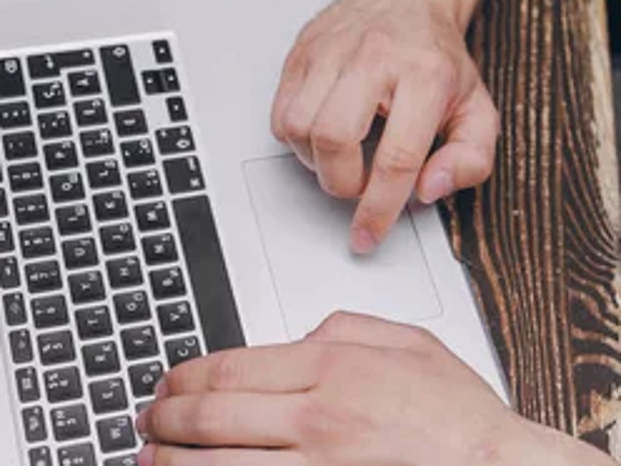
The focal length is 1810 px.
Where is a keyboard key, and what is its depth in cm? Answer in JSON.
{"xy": [206, 274], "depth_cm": 91.0}
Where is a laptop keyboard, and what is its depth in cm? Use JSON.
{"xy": [93, 274], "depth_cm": 90.0}
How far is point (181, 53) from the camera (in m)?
0.970
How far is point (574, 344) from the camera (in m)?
0.933
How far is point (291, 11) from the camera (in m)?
0.999
